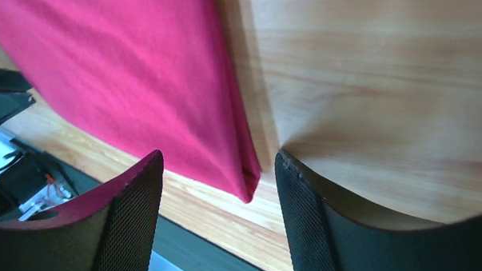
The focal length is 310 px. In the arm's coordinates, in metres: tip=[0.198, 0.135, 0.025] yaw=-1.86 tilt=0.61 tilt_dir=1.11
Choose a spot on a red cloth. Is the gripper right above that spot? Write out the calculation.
Red cloth: at (99, 8)
Going straight down, the gripper lands at: (227, 147)
Gap right in the image ≈ -0.080 m
Gap up in the image ≈ 0.049 m
Image right, in the arm's axes = (cos(yaw), sin(yaw)) = (cos(-1.86), sin(-1.86)) = (-0.285, -0.958)
Image up, in the arm's axes = (-sin(yaw), cos(yaw)) = (0.958, -0.285)
Move = gap right · image right + gap up · image up = -0.080 · (-0.285, -0.958) + 0.049 · (0.958, -0.285) = (0.070, 0.063) m
Target = tip + move = (0.198, 0.135) + (0.070, 0.063) = (0.268, 0.198) m
Length of the move = √(0.070² + 0.063²) = 0.094 m
Lined up (within 0.02 m)? 0.094 ≥ 0.02, so no
